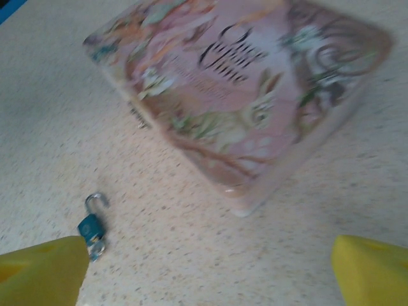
What's the horizontal offset of the key near x=96, y=246 from the tool tip in this view?
Answer: Left by 4.4 inches
